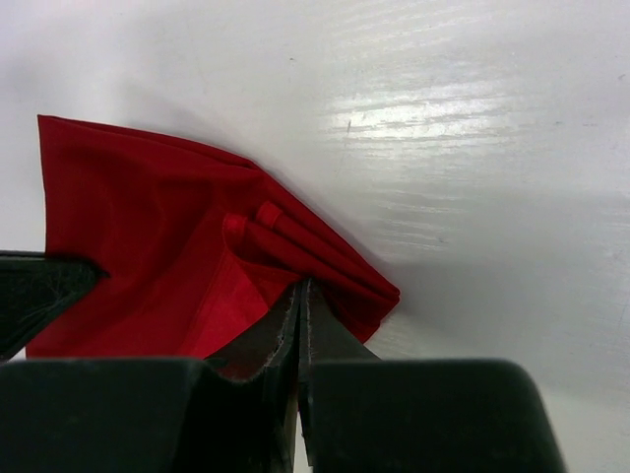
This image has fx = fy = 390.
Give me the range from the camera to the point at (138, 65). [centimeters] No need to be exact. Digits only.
19
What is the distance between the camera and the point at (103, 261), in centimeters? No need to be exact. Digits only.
18
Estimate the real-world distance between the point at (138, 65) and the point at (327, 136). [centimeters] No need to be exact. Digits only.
11
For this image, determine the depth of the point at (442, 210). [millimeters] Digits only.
131
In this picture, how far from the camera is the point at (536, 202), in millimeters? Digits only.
115
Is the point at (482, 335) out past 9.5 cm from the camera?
Yes.
